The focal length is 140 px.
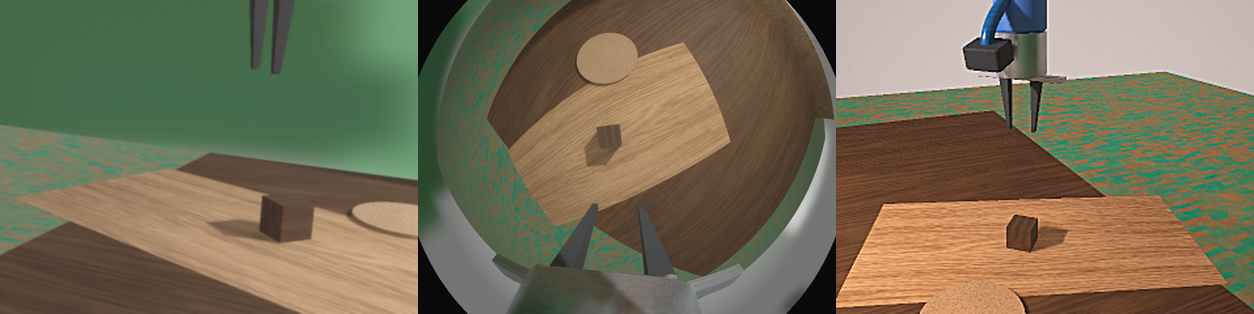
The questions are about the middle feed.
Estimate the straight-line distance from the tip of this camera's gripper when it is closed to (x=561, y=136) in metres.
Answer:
0.179

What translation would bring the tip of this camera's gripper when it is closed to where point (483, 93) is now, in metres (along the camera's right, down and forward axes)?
(-1.921, -0.889, 0.896)

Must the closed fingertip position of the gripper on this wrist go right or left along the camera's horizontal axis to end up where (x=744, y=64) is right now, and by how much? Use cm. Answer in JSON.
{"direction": "right", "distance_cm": 25.8}

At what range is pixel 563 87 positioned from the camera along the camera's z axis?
20.1 centimetres

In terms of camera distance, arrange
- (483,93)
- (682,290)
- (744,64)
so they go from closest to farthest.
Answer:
1. (682,290)
2. (744,64)
3. (483,93)

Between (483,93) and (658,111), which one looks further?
(483,93)

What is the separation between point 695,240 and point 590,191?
0.279 metres

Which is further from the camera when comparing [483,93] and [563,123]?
[483,93]

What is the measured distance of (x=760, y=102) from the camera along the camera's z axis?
7.54 inches

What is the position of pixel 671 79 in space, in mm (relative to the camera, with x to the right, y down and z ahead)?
(72, -126, 195)

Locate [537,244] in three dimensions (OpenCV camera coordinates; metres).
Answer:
(-1.358, 1.323, 1.501)

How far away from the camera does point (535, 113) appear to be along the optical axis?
0.693ft

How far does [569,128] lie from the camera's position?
21.7cm

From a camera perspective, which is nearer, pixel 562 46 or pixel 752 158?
pixel 562 46

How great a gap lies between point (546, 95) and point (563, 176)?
0.503ft

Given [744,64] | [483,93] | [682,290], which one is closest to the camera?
[682,290]

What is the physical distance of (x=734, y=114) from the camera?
203mm

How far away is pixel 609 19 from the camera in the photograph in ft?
0.548

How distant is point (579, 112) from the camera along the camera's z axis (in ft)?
0.691

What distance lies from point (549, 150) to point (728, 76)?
1.210 ft

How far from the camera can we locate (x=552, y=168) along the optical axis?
0.235 metres

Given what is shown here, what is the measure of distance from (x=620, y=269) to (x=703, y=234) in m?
1.940

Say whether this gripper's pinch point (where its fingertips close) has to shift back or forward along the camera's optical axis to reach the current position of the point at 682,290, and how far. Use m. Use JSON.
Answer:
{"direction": "back", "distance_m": 0.077}

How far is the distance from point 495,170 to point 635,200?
2017mm

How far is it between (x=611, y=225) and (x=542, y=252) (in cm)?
229.0

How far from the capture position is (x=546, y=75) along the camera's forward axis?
0.194 m

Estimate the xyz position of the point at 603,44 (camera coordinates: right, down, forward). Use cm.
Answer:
(-4.0, -19.0, 17.8)
